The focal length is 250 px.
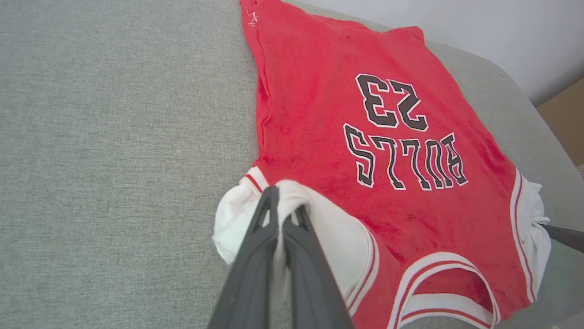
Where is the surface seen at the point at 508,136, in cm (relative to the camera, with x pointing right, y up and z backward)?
(32.8, 4.2, -37.9)

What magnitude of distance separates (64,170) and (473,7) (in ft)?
2.710

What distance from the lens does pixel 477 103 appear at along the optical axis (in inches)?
15.58

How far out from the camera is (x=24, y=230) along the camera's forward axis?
0.497ft

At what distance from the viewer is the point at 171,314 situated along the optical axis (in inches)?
6.47

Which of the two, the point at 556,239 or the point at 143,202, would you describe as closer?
the point at 143,202

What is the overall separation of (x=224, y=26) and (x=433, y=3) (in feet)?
1.780

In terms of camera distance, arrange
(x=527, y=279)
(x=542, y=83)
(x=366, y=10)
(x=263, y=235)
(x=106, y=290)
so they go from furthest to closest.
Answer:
(x=542, y=83), (x=366, y=10), (x=527, y=279), (x=106, y=290), (x=263, y=235)

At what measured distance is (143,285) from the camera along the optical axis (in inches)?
6.44

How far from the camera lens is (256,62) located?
0.247m

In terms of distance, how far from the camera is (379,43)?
361 mm

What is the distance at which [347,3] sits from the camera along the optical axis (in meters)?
0.552

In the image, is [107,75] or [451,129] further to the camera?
[451,129]

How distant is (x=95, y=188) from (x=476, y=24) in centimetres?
85.4

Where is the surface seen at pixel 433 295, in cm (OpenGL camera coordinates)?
(12.9, -11.9, -23.3)

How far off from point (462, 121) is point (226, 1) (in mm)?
351

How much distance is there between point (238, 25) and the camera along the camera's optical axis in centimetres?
29.9

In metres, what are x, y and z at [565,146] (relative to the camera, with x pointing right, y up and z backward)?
(0.966, 0.063, -0.860)

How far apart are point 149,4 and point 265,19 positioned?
132 mm

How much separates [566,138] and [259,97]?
1174mm

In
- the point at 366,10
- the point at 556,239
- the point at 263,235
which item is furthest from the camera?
the point at 366,10

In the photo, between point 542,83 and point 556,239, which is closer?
point 556,239

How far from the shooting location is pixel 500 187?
307mm
